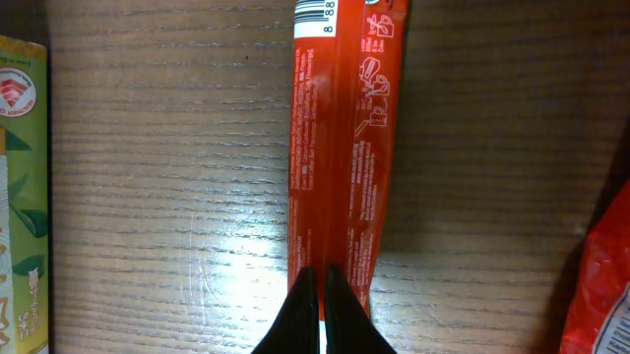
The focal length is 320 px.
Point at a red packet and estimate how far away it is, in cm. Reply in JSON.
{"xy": [348, 29], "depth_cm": 8.5}
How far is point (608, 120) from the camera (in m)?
0.09
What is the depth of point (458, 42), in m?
0.09
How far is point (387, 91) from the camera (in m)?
0.09
